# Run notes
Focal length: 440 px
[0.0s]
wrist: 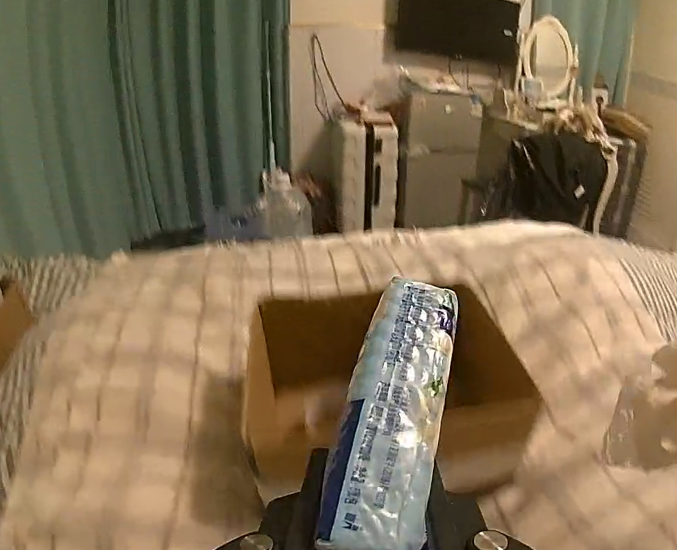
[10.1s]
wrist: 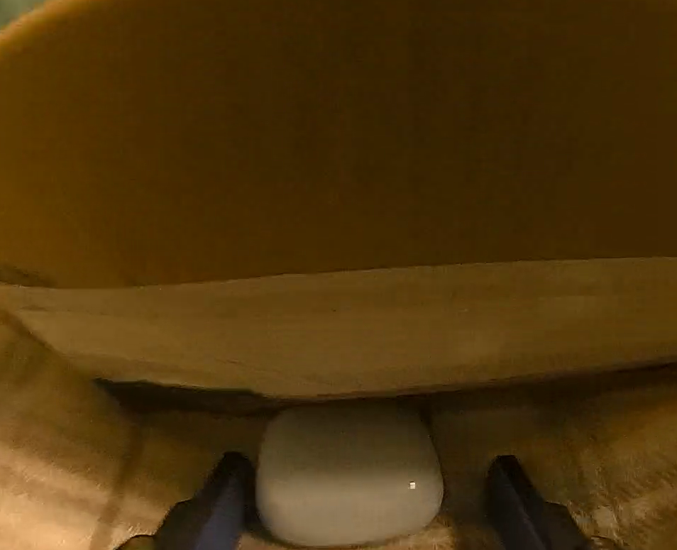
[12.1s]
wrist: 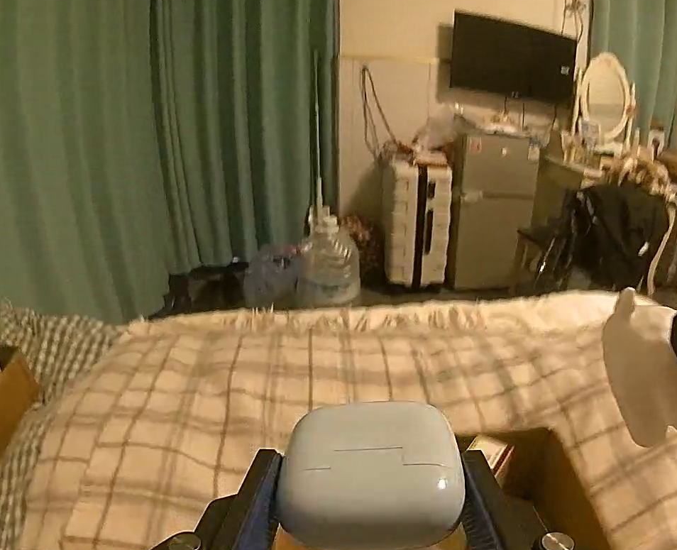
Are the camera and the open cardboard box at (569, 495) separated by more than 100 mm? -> yes
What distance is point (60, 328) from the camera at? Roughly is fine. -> 609 mm
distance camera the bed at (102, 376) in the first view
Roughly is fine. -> 386 mm
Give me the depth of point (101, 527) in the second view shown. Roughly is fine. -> 81 mm
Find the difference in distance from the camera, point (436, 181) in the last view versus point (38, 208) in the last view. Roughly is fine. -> 879 mm
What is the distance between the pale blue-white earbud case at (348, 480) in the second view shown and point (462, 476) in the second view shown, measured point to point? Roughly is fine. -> 33 mm
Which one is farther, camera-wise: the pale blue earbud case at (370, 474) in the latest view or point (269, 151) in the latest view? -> point (269, 151) in the latest view
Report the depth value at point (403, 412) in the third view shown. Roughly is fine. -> 108 mm
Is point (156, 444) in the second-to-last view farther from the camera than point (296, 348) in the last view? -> no
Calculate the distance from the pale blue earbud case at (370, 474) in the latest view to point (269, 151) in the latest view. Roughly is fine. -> 2302 mm
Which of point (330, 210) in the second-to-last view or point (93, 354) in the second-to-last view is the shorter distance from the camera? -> point (330, 210) in the second-to-last view
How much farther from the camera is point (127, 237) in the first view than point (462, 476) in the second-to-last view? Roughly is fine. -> 2121 mm
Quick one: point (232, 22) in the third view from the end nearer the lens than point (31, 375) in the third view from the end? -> no
